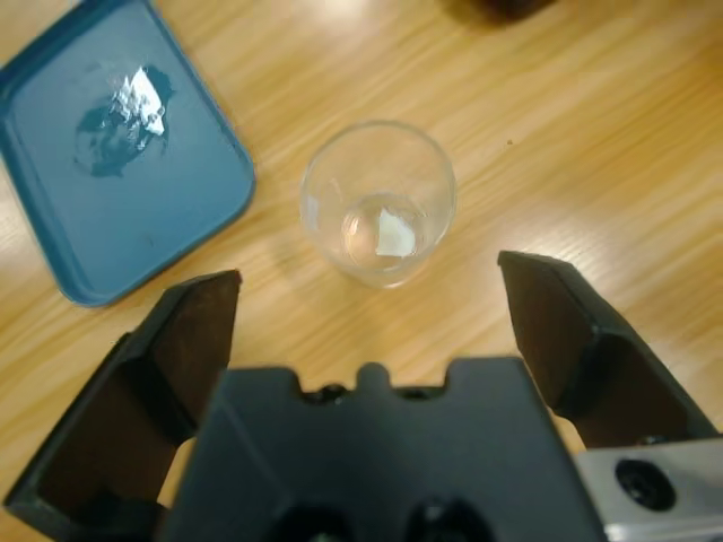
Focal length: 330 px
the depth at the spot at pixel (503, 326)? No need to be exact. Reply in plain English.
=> Close to 0.22 m.
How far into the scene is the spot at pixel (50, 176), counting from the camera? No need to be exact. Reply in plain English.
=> Estimated at 0.27 m.
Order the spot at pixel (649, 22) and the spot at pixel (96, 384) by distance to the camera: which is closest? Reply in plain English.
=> That's the spot at pixel (96, 384).
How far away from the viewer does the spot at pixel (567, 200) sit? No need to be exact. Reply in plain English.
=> It's 0.22 m away.
